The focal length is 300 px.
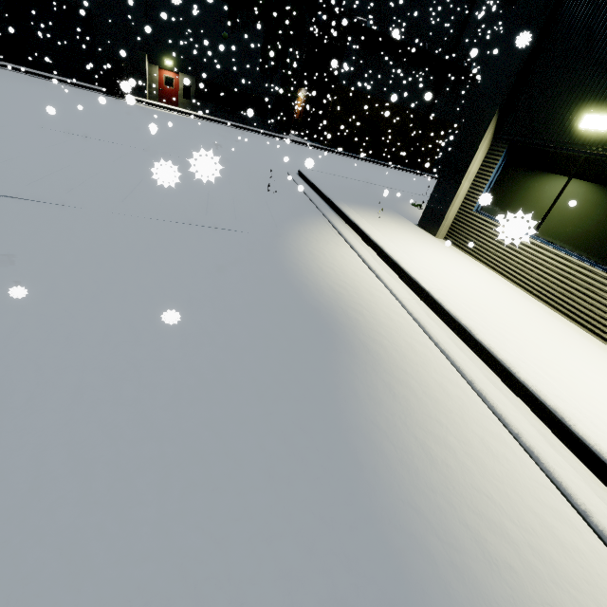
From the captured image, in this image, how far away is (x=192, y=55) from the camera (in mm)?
23578

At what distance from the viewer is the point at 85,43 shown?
22.2 meters

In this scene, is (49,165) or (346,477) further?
(49,165)

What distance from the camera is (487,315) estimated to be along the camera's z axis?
14.4 feet

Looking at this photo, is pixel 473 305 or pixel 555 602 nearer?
pixel 555 602

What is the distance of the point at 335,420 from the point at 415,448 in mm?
676

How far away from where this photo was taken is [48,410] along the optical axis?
1.99 metres

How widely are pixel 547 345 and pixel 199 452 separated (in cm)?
441

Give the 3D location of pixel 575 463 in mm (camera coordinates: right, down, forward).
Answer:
(2336, 1374, 2609)

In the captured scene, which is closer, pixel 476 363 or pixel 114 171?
pixel 476 363

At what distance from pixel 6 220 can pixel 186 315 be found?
295 centimetres

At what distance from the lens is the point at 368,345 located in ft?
11.4

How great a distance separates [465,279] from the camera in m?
5.52

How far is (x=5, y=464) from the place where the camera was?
66.3 inches

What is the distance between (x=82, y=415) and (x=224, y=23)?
30687 millimetres

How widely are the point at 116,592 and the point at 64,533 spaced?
393 mm

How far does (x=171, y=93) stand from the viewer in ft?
80.7

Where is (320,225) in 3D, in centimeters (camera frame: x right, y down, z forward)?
(39, -184, 715)

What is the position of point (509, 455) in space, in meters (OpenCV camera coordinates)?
(1.77, 1.31, 2.61)

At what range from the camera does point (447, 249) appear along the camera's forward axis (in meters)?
6.99

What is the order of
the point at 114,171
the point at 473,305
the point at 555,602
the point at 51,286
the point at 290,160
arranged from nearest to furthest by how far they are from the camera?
the point at 555,602, the point at 51,286, the point at 473,305, the point at 114,171, the point at 290,160

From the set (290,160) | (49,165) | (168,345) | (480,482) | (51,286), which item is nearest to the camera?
(480,482)

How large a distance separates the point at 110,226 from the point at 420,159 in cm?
3442
